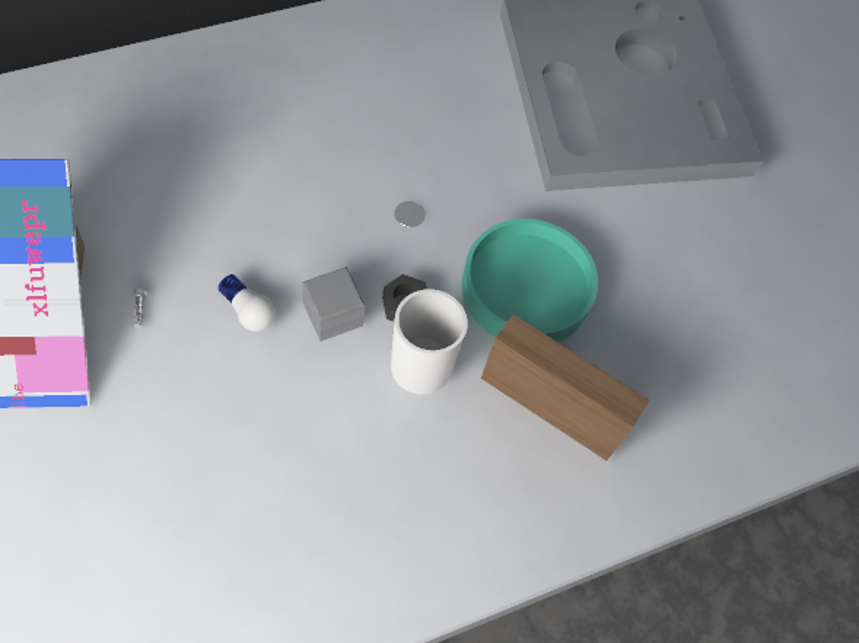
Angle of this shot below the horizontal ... 61°
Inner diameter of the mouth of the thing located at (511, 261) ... 0.09 m
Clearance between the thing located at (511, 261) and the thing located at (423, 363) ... 0.03 m
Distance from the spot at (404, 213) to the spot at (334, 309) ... 0.12 m
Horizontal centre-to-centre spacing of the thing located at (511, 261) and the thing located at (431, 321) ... 0.11 m
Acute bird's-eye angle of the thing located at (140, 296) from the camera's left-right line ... 84°
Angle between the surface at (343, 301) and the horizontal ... 1°
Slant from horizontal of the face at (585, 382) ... 0°
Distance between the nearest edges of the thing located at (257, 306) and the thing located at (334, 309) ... 0.02 m
